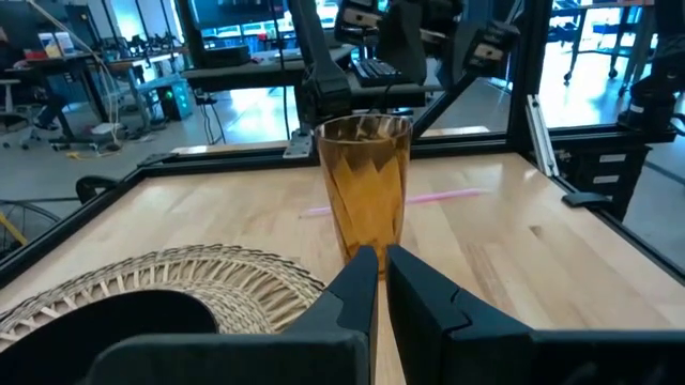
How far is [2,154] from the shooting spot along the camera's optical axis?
3.925 m

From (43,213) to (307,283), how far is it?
5.063 feet

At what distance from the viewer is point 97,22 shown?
403.7 centimetres

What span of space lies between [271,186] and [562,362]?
581 mm

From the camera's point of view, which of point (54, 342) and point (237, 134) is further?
point (237, 134)

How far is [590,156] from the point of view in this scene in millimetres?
635

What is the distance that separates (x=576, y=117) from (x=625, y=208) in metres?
2.784

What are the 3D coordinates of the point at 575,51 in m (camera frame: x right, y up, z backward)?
(2.667, 1.676, -3.977)

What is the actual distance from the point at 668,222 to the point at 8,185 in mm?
4901

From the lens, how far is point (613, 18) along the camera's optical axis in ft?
12.280

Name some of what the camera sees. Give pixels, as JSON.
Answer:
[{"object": "glass", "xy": [365, 183]}]

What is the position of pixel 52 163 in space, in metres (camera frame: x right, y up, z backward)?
(-3.007, 0.341, -3.526)

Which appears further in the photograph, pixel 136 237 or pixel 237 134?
pixel 237 134

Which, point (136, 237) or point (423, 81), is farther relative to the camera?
point (136, 237)

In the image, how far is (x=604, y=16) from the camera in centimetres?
380.0

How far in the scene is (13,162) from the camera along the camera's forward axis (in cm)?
366.0

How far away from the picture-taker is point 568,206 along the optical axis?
18.13 inches

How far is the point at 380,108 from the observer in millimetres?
967
